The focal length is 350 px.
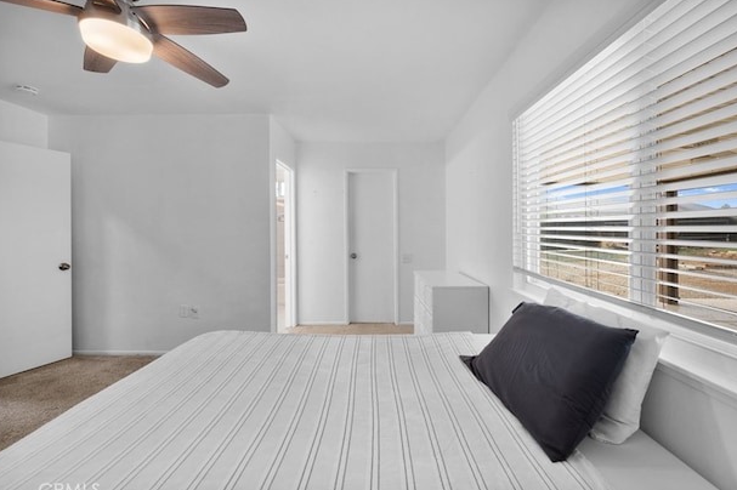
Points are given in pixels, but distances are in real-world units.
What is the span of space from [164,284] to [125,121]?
5.67 ft

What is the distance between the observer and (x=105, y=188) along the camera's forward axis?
12.2 ft

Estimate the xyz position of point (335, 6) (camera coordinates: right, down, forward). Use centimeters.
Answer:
(-17, -127, 187)

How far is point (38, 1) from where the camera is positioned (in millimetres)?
1532

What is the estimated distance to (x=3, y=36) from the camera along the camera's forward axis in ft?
7.26

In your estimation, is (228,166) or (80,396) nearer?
(80,396)

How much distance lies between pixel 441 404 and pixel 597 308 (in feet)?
2.18

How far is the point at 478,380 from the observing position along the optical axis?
4.67ft

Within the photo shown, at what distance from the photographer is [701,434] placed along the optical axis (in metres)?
0.95

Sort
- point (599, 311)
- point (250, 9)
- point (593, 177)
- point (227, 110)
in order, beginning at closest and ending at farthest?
point (599, 311)
point (593, 177)
point (250, 9)
point (227, 110)

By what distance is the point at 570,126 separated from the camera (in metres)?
1.80

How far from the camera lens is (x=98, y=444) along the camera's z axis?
98cm

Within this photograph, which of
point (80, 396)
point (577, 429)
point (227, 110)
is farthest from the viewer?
point (227, 110)

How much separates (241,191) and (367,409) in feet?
9.93

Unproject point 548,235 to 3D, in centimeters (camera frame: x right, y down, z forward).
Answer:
(103, -5, 202)

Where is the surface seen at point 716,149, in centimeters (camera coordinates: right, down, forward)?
(99, -27, 100)

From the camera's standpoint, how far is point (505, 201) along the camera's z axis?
2554 millimetres

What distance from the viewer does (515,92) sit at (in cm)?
235

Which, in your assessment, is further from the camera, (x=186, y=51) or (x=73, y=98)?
(x=73, y=98)

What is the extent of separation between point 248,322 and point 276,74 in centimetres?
238

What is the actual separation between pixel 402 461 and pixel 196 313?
3.36 meters

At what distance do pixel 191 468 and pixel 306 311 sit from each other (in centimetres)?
393
